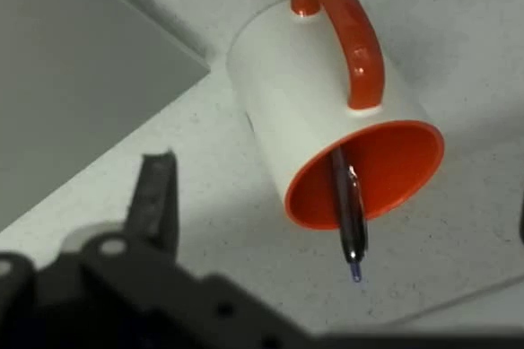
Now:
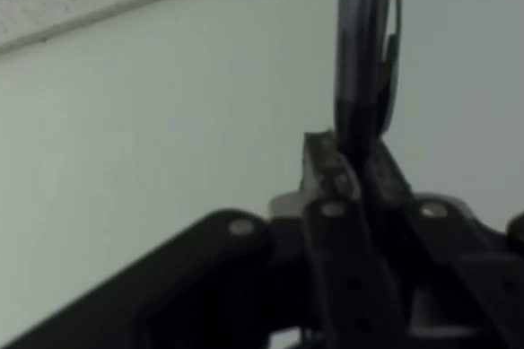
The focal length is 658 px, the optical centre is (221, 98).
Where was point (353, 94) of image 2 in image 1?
moved
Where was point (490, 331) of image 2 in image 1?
on the gripper
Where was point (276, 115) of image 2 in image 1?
out of view
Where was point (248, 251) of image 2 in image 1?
on the gripper
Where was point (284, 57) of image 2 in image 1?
out of view
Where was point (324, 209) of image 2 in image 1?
on the gripper
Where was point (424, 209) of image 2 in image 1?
on the gripper
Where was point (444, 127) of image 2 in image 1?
out of view
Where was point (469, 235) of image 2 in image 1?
on the gripper
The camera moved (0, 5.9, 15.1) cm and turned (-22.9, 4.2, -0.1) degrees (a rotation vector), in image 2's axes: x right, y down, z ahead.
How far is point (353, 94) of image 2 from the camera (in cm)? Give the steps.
Same point in image 1: it moved, so can't triangulate
Depth ≈ 15.2 cm
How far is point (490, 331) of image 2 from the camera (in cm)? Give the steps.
Same point in image 1: it moves with the camera, so can't triangulate
Depth ≈ 8.9 cm
